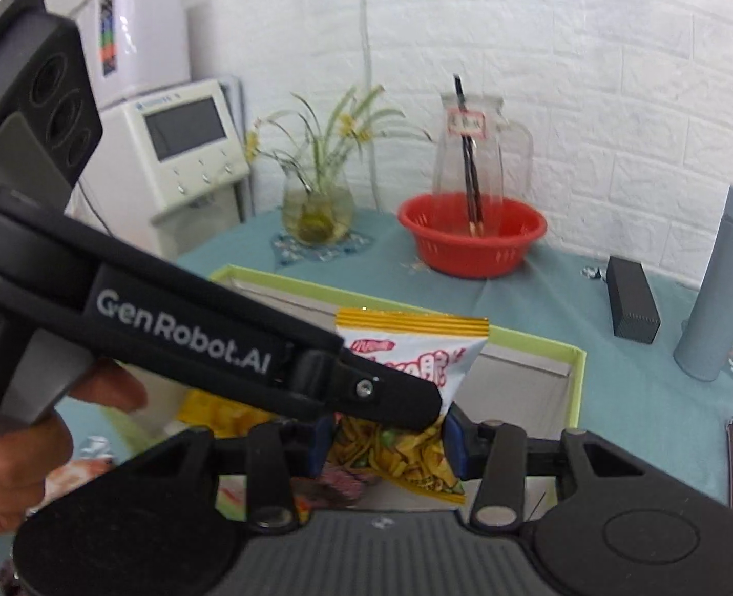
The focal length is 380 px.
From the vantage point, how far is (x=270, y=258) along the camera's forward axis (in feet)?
1.735

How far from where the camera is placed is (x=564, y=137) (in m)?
0.431

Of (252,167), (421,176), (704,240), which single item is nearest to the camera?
(704,240)

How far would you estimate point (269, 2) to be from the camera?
0.530 m

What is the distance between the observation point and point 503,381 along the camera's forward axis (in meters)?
0.230

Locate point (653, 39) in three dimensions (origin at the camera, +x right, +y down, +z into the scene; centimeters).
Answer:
(35.3, -33.3, 29.1)

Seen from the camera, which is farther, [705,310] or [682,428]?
[705,310]

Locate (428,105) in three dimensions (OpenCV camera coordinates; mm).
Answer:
(89, -285, 510)

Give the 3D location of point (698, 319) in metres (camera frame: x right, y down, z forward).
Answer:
(0.312, 0.016, 0.259)

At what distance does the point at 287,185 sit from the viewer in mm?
539

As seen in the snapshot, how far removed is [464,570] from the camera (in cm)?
4.2

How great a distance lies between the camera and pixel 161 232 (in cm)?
64.2

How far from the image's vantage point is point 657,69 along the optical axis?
0.309 metres

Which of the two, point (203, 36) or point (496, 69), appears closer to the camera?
point (496, 69)

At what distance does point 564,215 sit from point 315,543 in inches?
21.46

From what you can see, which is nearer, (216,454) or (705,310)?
(216,454)

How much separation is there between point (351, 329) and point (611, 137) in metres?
0.465

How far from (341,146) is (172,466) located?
484 millimetres

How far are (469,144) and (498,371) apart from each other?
30.6 cm

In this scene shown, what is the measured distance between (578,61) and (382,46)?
28.8 cm

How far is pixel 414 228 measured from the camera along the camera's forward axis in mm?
428

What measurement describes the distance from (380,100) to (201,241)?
1.490 feet

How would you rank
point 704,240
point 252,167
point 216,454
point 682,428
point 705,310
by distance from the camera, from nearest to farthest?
1. point 216,454
2. point 682,428
3. point 705,310
4. point 704,240
5. point 252,167
